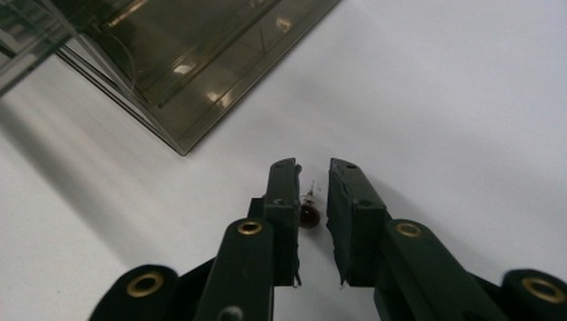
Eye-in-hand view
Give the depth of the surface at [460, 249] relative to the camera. It's 11.2 cm away.
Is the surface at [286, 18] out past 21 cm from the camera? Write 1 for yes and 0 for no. 0
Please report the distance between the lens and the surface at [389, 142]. It's 13.2 cm away.
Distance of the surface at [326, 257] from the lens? 11.4 cm or so.
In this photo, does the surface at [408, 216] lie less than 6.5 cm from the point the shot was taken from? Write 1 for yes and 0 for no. 0
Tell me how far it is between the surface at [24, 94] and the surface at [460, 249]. Roughly 23.1 cm in a straight line.
